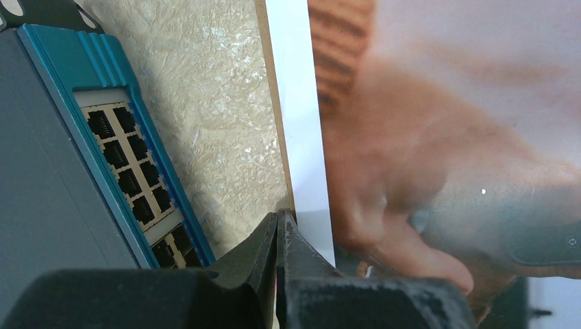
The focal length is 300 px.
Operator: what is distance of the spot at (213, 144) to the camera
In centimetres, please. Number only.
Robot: 14.8
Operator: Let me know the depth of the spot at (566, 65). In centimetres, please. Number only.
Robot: 10.2
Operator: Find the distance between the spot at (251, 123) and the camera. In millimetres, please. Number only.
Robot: 140
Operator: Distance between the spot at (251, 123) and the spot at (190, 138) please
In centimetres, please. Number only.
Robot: 3.5
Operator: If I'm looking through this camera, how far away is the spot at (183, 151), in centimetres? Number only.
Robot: 15.4
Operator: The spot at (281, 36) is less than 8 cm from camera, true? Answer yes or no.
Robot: no
